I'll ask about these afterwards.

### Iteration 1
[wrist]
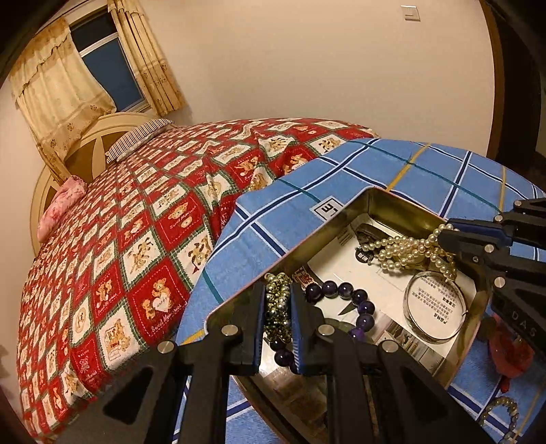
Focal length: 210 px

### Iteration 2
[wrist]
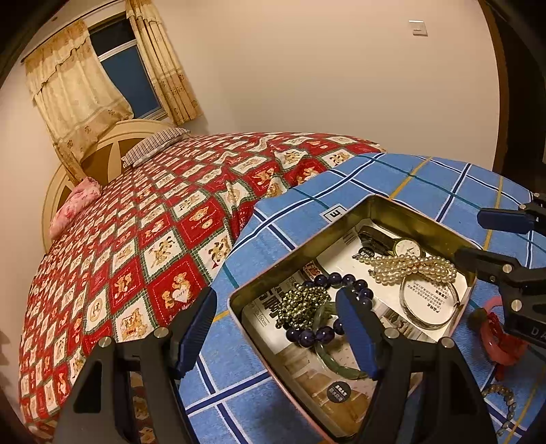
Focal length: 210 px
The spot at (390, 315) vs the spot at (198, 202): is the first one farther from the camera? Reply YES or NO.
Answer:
NO
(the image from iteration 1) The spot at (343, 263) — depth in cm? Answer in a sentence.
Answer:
From the lens, the spot at (343, 263) is about 19.1 cm away.
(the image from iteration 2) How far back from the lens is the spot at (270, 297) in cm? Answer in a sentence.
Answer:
The range from the camera to the spot at (270, 297) is 19.7 cm.
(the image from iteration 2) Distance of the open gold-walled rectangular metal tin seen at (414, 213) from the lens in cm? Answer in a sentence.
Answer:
The open gold-walled rectangular metal tin seen at (414, 213) appears at a camera distance of 18.2 cm.
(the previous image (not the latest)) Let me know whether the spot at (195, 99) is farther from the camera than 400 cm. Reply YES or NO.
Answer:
NO
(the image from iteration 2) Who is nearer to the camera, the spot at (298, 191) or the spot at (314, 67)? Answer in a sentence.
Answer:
The spot at (298, 191) and the spot at (314, 67) differ in depth, and the closer of them is the spot at (298, 191).
